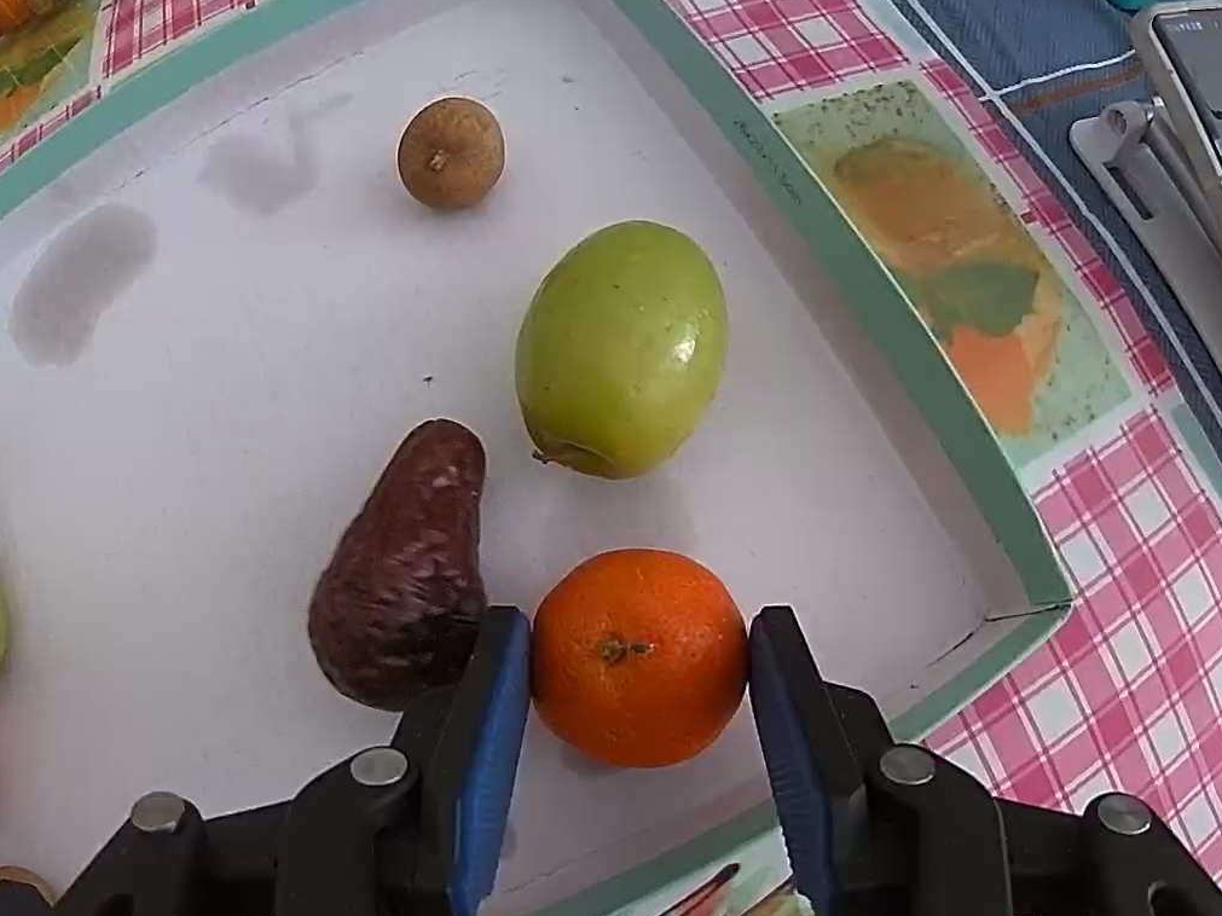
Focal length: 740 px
If the tangerine at x=638, y=651 marks the destination, how far should the green fruit at x=625, y=330 travel left/right, up/down and forward/back as the camera sees it? In cm, please.
0.2 cm right / 5.1 cm down / 1.3 cm back.
Can you confirm whether the green fruit at x=625, y=330 is wider than 9 cm? Reply YES or NO.
NO.
